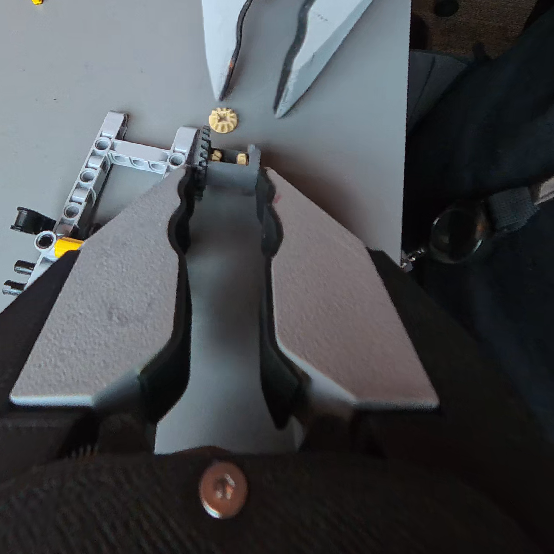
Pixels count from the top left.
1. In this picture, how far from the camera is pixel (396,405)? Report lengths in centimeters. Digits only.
7.0
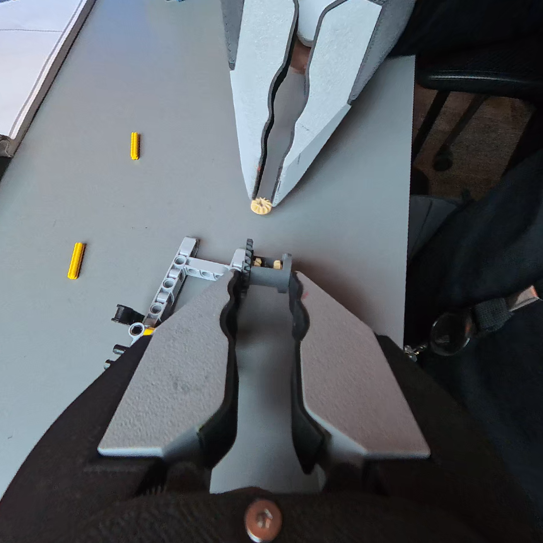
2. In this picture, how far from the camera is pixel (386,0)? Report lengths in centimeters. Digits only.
15.8
